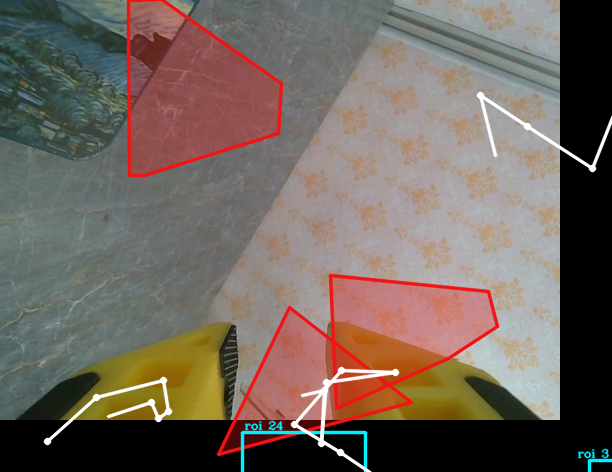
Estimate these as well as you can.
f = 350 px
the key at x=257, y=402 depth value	0.629 metres
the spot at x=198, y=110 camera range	0.307 metres
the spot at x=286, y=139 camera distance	0.512 metres
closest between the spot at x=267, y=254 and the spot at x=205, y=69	the spot at x=205, y=69
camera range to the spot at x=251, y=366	0.652 metres
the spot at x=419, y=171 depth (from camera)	0.613 metres
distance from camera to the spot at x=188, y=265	0.459 metres
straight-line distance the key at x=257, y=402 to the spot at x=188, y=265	0.336 metres
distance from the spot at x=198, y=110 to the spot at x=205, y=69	0.037 metres
